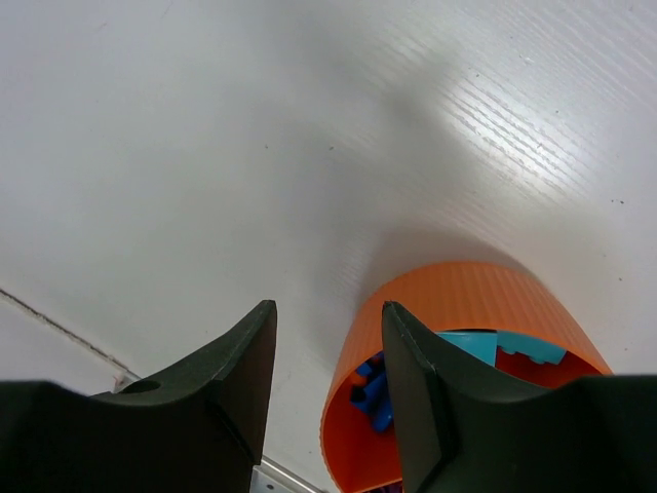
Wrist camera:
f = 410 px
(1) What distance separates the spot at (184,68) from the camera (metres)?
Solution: 0.242 m
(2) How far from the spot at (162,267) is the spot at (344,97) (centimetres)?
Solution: 18.0 cm
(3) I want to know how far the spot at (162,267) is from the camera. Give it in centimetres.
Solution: 29.9 cm
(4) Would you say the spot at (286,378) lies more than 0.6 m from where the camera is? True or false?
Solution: False
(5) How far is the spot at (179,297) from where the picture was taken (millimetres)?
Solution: 305 mm
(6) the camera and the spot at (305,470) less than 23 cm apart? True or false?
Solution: False
